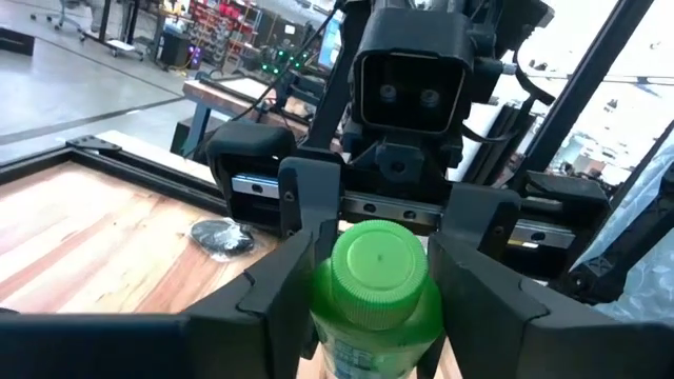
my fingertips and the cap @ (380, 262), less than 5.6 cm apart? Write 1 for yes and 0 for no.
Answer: 1
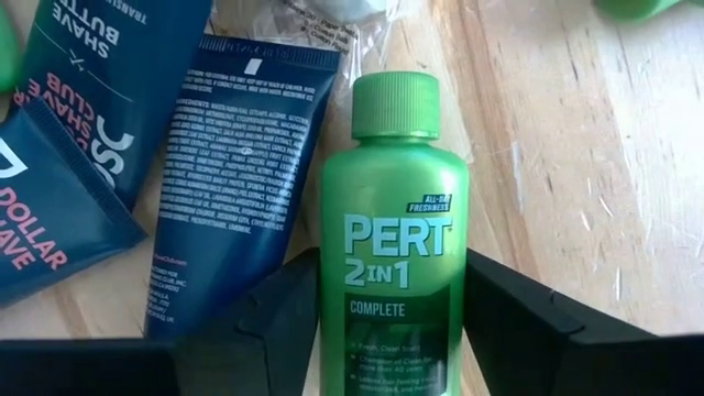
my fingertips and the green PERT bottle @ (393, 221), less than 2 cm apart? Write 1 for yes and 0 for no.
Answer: 0
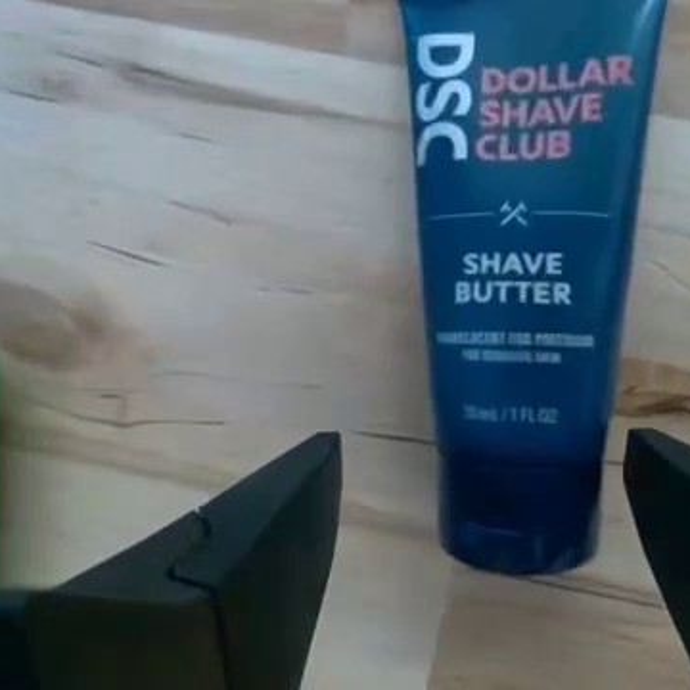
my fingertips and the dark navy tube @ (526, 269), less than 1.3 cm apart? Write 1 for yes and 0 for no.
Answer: 0
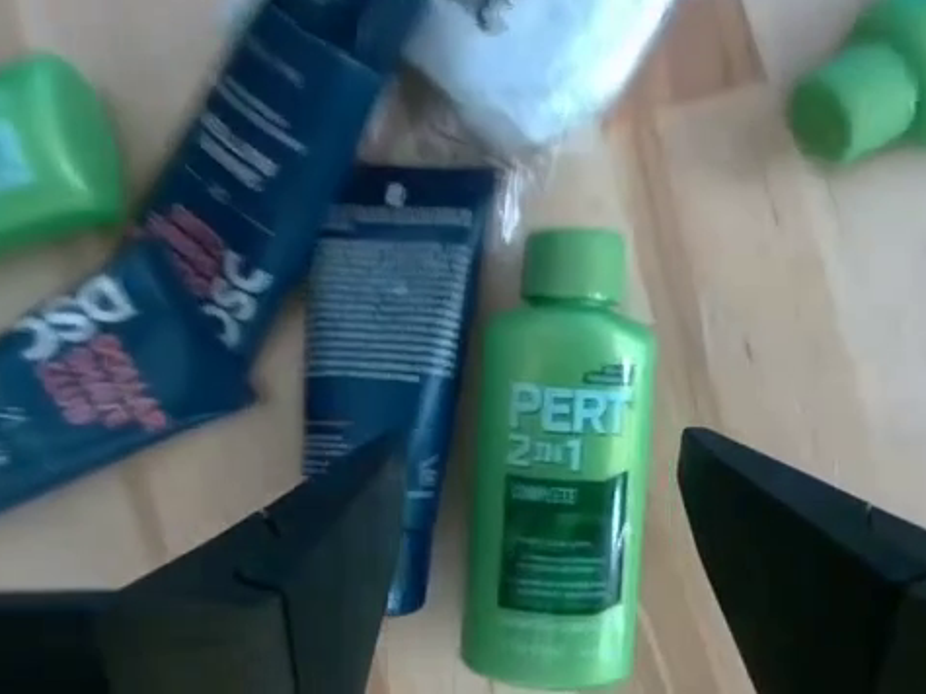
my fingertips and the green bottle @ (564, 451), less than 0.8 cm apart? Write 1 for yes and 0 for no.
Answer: 0
